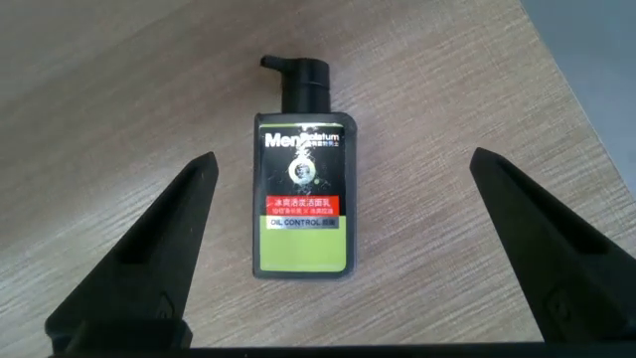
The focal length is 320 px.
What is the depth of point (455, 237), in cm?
23.9
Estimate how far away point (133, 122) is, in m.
0.250
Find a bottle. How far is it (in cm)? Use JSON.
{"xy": [303, 135], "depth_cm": 19.0}
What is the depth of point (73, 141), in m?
0.250
